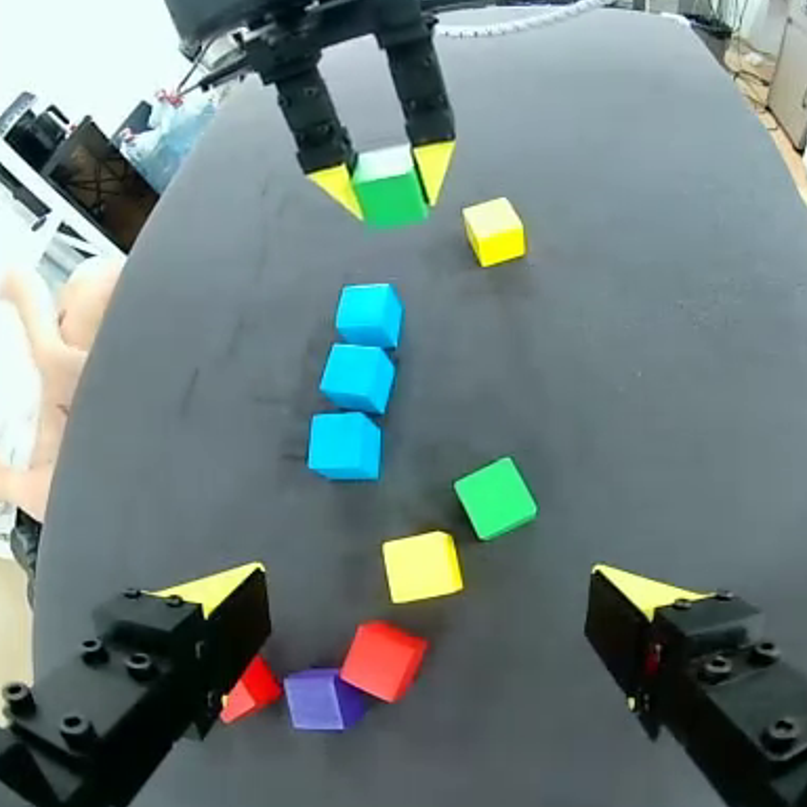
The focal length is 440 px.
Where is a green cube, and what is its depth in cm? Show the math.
Pixel: (497, 501)
Edges: (481, 469), (512, 531)
Size in pixels = √((512 - 481)² + (531 - 469)²) = 69 px
Real size ≈ 3.3 cm
Distance = focal length × real size / size in pixels = 440 × 3.3 / 69 = 21.0 cm
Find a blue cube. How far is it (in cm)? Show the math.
Pixel: (370, 307)
Edges: (337, 316), (402, 316)
Size in pixels = 402 - 337 = 65 px
Real size ≈ 4.0 cm
Distance = focal length × real size / size in pixels = 440 × 4.0 / 65 = 27.1 cm
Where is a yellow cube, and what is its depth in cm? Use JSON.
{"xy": [421, 564], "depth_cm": 19.7}
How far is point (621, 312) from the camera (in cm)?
25.0
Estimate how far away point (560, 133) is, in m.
0.317
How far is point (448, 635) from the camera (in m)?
0.209
